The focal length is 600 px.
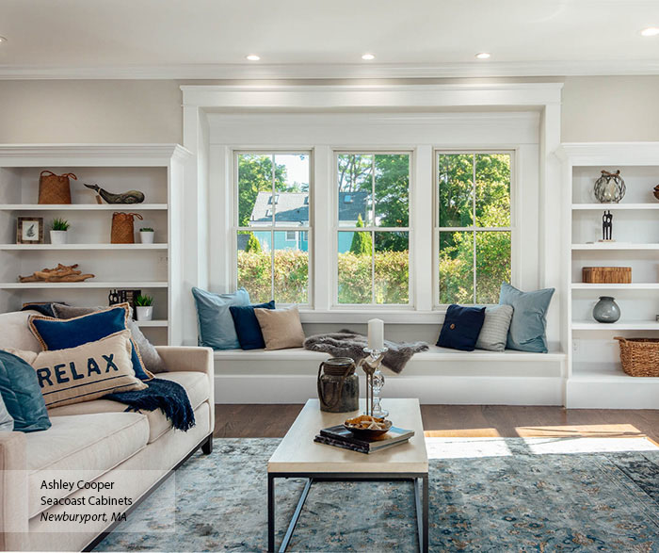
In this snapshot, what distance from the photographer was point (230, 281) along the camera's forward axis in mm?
5500

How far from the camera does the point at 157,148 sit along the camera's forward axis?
472 cm

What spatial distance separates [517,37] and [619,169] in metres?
1.56

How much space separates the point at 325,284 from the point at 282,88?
172cm

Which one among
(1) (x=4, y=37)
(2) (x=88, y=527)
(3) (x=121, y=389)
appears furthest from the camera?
(1) (x=4, y=37)

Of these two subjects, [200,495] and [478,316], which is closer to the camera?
[200,495]

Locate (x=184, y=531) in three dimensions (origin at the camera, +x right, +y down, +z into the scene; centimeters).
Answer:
(-60, 105, 248)

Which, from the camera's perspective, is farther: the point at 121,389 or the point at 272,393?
the point at 272,393

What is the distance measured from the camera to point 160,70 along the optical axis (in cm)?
500

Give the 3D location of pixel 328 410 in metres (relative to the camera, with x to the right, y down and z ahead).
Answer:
(-0.01, 0.67, 3.01)

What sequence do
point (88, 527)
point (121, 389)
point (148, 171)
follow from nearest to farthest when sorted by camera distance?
point (88, 527), point (121, 389), point (148, 171)

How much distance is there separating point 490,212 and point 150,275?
10.0 ft

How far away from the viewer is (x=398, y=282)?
17.9 ft

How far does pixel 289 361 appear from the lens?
489 centimetres

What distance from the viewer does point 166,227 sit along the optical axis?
17.0ft

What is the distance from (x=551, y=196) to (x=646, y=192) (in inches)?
32.1

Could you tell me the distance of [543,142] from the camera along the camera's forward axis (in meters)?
5.08

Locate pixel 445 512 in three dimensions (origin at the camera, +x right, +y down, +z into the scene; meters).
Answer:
(0.52, 1.06, 2.70)

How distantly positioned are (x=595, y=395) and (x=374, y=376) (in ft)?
8.90

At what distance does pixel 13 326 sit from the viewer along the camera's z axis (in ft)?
9.72

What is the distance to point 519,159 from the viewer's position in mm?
5285

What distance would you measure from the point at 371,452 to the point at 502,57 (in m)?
3.60

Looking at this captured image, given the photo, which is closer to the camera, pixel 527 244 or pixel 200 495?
pixel 200 495
